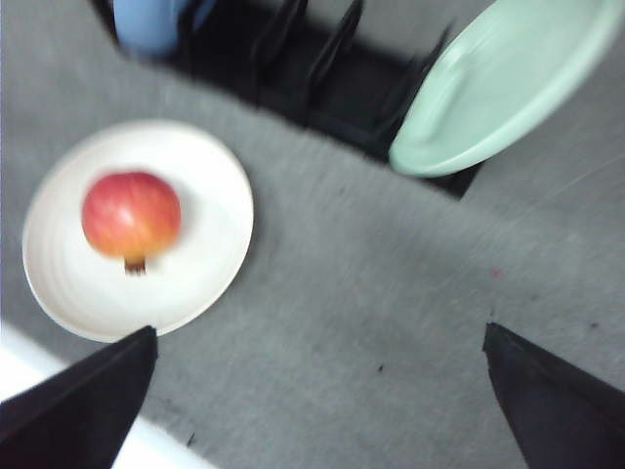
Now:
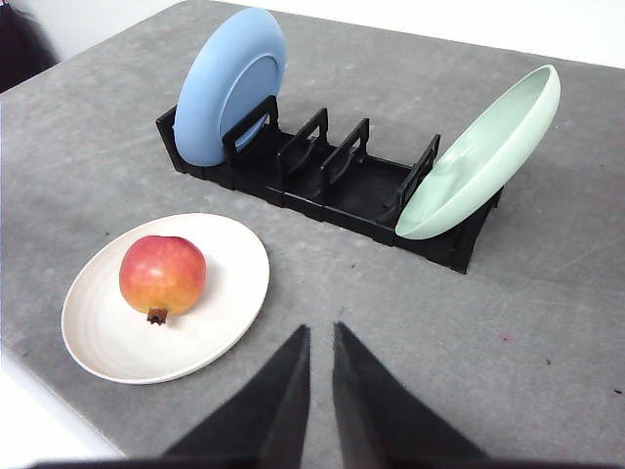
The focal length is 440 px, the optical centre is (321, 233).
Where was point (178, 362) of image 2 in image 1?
[165, 309]
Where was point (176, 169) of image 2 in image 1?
[117, 51]
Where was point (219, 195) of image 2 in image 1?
[178, 91]
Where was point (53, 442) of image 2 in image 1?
hidden
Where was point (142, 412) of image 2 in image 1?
hidden
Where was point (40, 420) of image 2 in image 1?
[29, 373]
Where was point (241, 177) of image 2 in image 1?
[204, 73]
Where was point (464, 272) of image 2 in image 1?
[459, 198]
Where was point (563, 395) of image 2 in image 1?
[544, 330]
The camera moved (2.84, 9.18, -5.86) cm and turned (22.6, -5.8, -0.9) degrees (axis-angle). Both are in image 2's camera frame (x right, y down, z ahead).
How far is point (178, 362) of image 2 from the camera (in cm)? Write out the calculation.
In image 1: (165, 309)
Lens distortion: small
Without the rotation = (165, 309) rotated by (-22.6, 5.8, 0.9) degrees = (191, 503)
Disparity in y = 503 - 362 = 141 px
Pixels from centre = 503 - 233 = 270 px
Depth = (focal length * move down - pixels from centre * move ahead) / disparity = (440 * 9.18 - 270 * (-5.86)) / 141 = (4039.2 - (-1582.2)) / 141 = 5621.4 / 141 = 39.9 cm
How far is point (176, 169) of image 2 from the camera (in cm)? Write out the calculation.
In image 1: (117, 51)
Lens distortion: small
Without the rotation = (117, 51) rotated by (-22.6, 5.8, 0.9) degrees = (183, 235)
Disparity in y = 235 - 169 = 66 px
Pixels from centre = 235 - 233 = 2 px
Depth = (focal length * move down - pixels from centre * move ahead) / disparity = (440 * 9.18 - 2 * (-5.86)) / 66 = (4039.2 - (-11.72)) / 66 = 4050.92 / 66 = 61.4 cm
